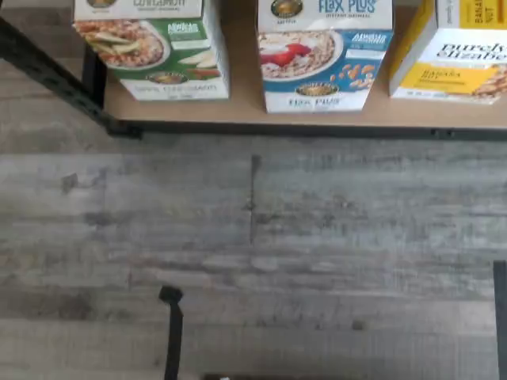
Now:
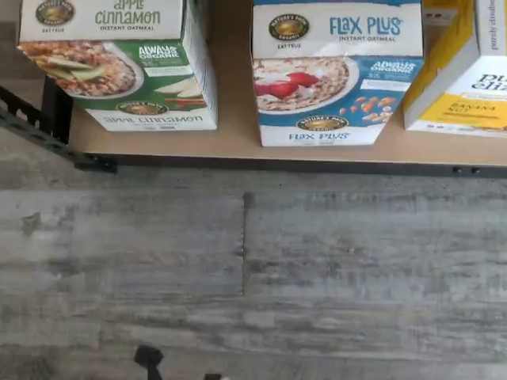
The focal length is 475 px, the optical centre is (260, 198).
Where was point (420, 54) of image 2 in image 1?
[390, 27]
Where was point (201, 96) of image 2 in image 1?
[216, 66]
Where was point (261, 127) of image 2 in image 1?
[266, 93]
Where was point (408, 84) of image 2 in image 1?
[383, 53]
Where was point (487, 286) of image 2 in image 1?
[461, 235]
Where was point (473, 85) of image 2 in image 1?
[437, 54]
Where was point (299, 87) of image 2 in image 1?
[296, 56]
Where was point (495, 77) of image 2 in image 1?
[454, 47]
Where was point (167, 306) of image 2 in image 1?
[186, 253]
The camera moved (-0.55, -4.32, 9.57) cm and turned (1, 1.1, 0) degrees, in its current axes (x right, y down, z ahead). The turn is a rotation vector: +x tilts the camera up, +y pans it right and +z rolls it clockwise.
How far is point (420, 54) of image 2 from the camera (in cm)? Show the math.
In image 1: (390, 27)
Lens distortion: small
Without the rotation = (390, 27) rotated by (-1, -1.1, 0) degrees = (379, 37)
Shift in x = 379 - 420 = -41 px
Pixels from centre = 379 - 260 = 119 px
Depth = (focal length · move right - pixels from centre · move ahead) / shift = (475 · (-0.55) - 119 · 9.57) / (-41) = (-261.25 - 1138.83) / (-41) = -1400.08 / (-41) = 34.1 cm
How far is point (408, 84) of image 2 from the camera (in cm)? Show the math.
In image 1: (383, 53)
Lens distortion: small
Without the rotation = (383, 53) rotated by (-1, -1.1, 0) degrees = (373, 63)
Shift in x = 373 - 408 = -35 px
Pixels from centre = 373 - 260 = 113 px
Depth = (focal length · move right - pixels from centre · move ahead) / shift = (475 · (-0.55) - 113 · 9.57) / (-35) = (-261.25 - 1081.41) / (-35) = -1342.66 / (-35) = 38.4 cm
